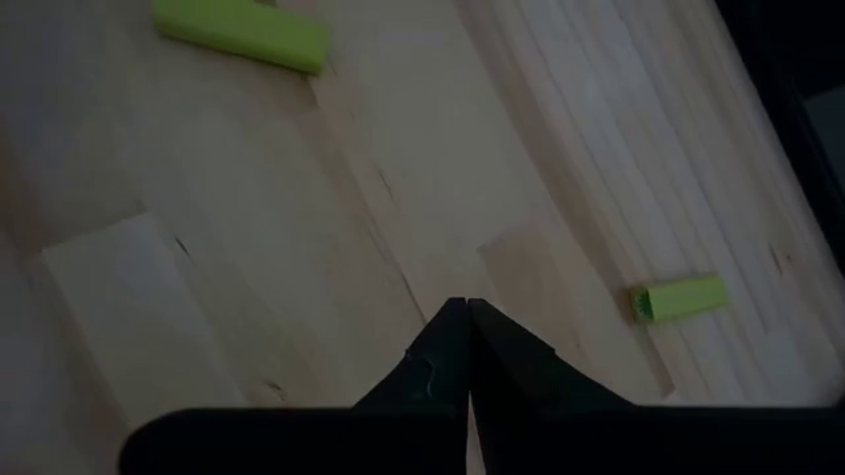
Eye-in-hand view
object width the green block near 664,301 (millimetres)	23
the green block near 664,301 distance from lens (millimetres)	276
